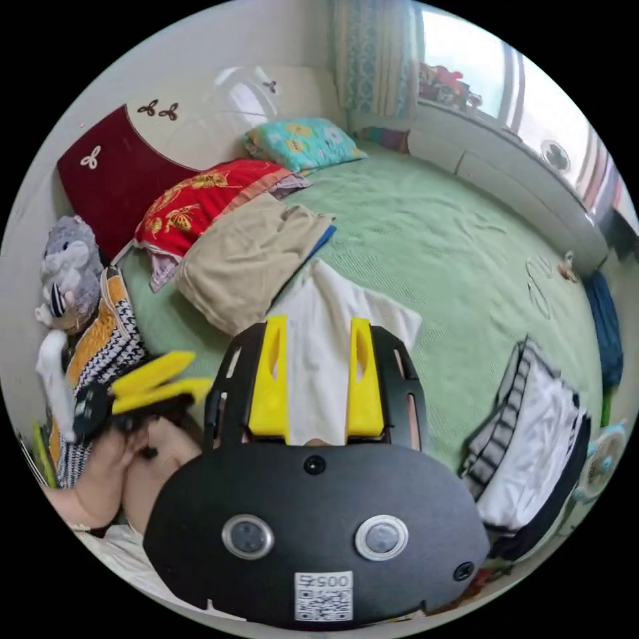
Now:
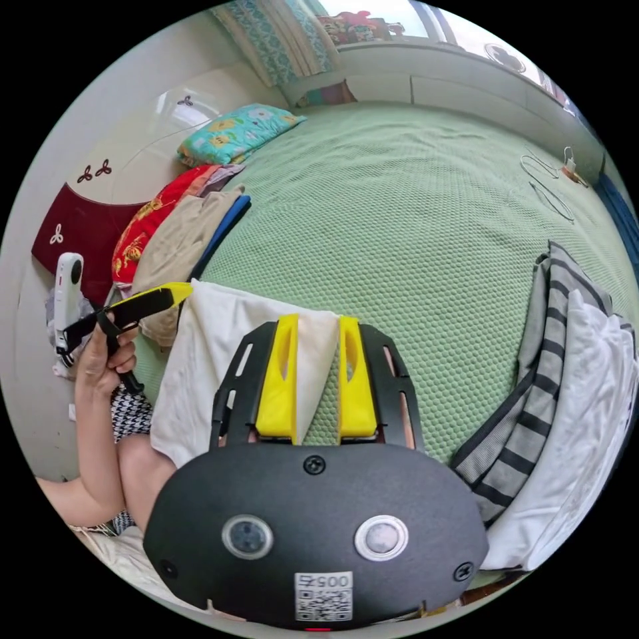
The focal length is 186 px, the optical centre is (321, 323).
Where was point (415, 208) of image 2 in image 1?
[459, 296]
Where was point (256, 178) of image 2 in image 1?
[330, 206]
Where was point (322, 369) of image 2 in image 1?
hidden
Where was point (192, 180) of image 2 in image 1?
[262, 173]
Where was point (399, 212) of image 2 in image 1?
[450, 296]
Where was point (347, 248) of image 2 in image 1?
[421, 313]
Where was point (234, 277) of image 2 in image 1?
[333, 304]
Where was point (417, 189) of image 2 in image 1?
[461, 280]
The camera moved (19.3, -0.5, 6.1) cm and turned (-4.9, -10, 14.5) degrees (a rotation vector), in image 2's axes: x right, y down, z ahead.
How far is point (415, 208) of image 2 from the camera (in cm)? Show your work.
Same point in image 1: (459, 296)
Lens distortion: too large to triangulate
Depth ≈ 21.0 cm
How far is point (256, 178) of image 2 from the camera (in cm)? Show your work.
Same point in image 1: (330, 206)
Lens distortion: too large to triangulate
Depth ≈ 39.8 cm
